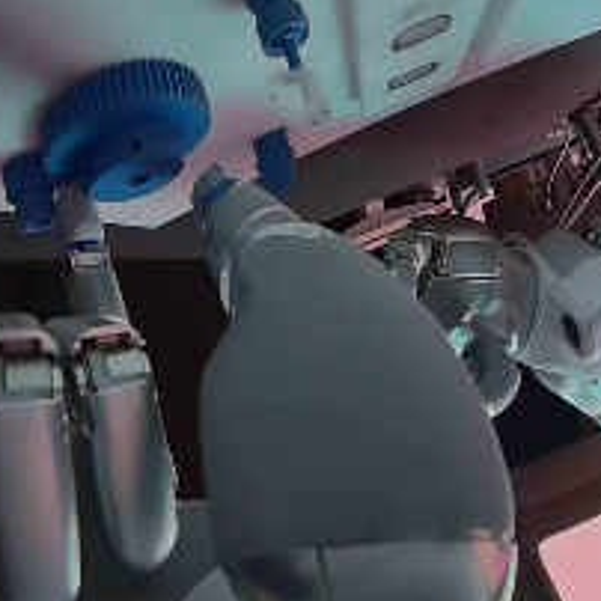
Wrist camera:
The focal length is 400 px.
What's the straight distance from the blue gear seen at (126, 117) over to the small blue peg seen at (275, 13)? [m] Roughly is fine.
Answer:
0.05
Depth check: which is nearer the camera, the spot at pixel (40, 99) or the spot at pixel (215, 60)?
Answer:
spot at pixel (40, 99)
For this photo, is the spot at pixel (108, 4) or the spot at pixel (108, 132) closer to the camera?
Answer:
spot at pixel (108, 4)
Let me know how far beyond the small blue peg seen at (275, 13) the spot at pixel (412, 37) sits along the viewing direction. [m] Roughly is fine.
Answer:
0.05
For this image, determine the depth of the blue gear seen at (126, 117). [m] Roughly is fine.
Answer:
0.11
